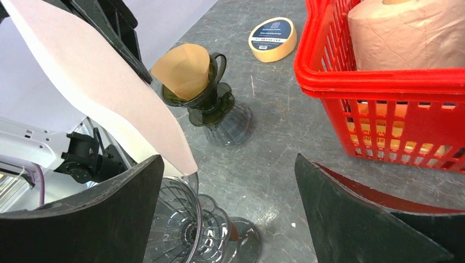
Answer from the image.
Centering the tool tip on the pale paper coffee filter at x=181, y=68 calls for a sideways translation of 0.073 meters left.
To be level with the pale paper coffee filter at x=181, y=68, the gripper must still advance 0.225 meters.
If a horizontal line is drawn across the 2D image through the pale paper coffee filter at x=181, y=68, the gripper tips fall below it.
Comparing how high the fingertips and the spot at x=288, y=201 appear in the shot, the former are higher.
